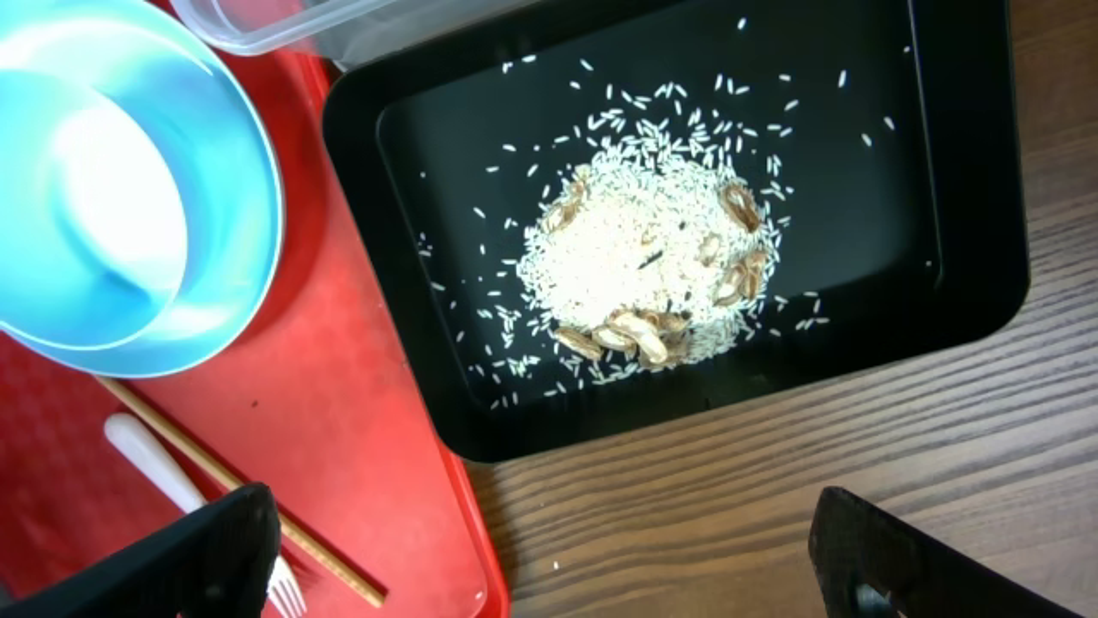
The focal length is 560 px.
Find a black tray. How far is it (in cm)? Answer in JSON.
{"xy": [904, 237], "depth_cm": 26.9}
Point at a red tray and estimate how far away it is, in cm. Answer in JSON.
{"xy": [302, 405], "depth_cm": 30.8}
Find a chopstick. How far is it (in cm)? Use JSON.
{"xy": [162, 426], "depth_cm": 31.0}
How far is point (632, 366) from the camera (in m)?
0.29
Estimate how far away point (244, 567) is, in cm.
8.5
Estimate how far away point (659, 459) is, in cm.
31.0
